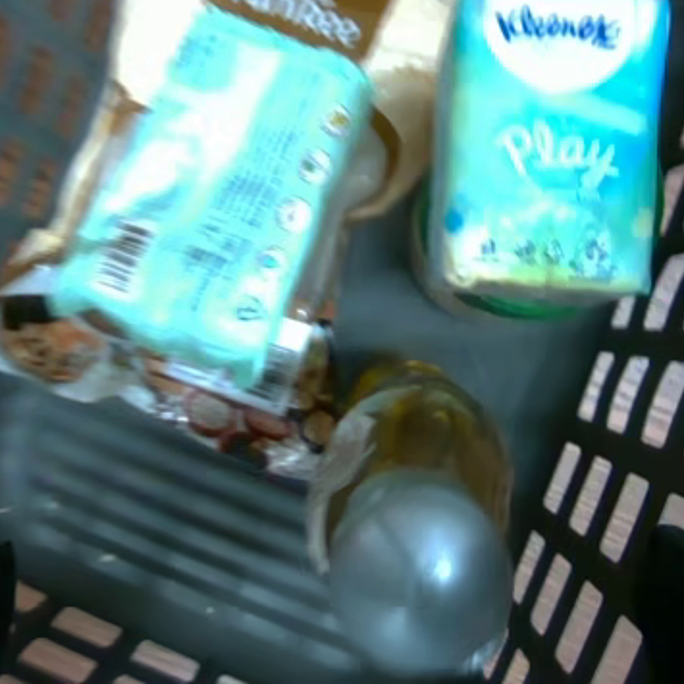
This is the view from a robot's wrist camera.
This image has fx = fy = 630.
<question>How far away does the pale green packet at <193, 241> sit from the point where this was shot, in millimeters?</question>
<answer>roughly 215 mm</answer>
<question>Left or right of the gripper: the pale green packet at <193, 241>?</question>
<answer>left</answer>
